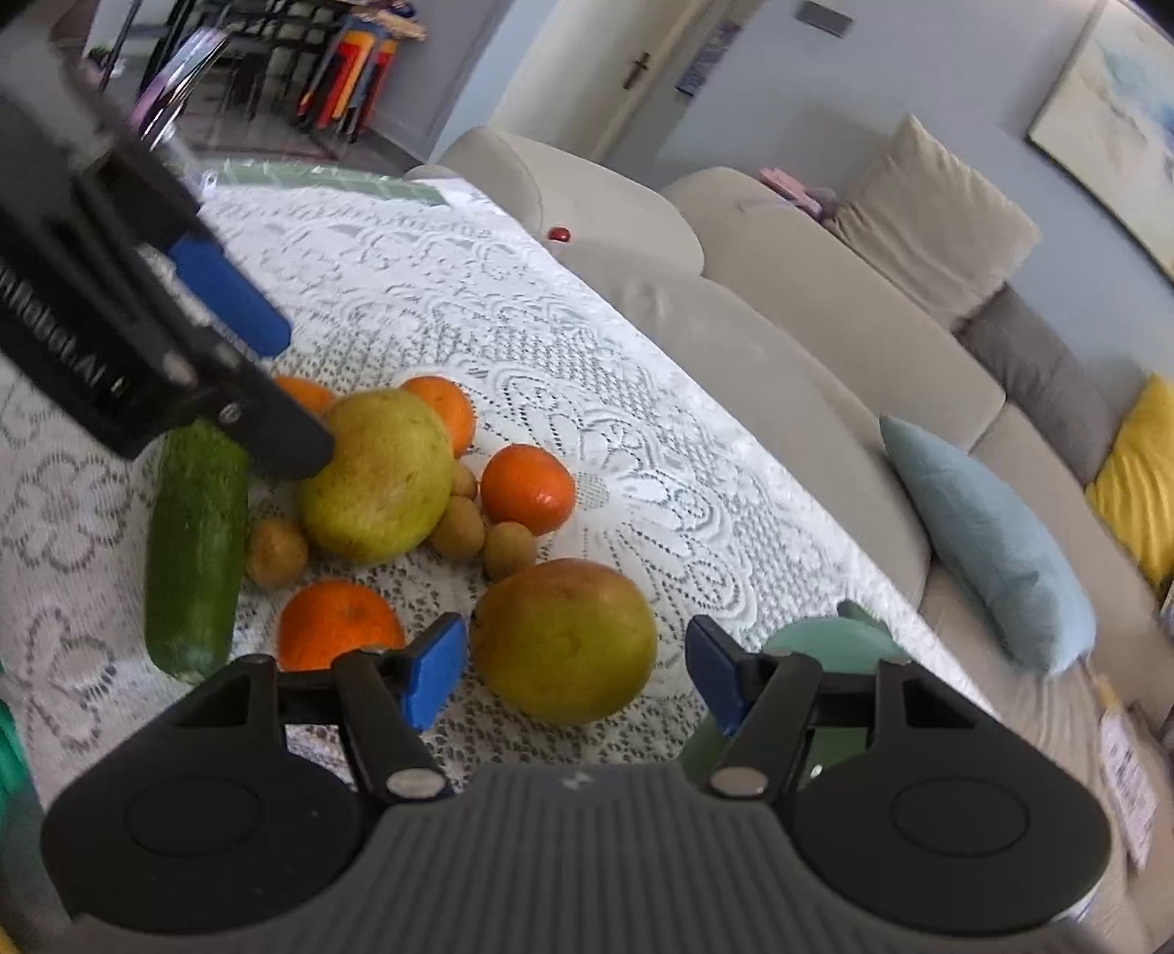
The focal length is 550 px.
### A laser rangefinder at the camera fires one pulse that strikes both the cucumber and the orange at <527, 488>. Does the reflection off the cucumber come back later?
no

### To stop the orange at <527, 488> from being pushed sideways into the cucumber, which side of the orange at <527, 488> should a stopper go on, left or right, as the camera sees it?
left

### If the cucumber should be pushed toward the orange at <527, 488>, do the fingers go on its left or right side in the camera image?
left

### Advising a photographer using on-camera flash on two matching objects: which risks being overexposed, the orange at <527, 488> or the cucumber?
the cucumber

